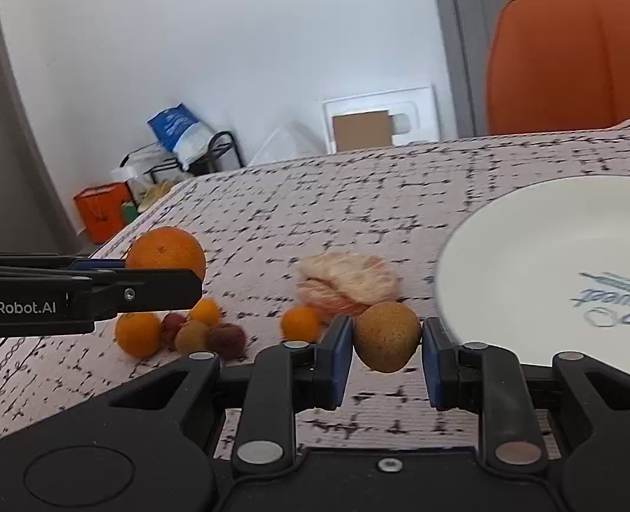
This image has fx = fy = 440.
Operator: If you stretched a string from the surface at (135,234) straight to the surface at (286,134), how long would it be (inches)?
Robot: about 51.4 in
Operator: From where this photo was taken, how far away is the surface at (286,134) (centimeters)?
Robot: about 173.8 cm
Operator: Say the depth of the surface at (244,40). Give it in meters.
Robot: about 1.731 m
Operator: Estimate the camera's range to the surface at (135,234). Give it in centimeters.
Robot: about 52.2 cm
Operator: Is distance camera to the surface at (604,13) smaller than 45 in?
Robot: yes
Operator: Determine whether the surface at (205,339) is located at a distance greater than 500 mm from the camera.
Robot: no
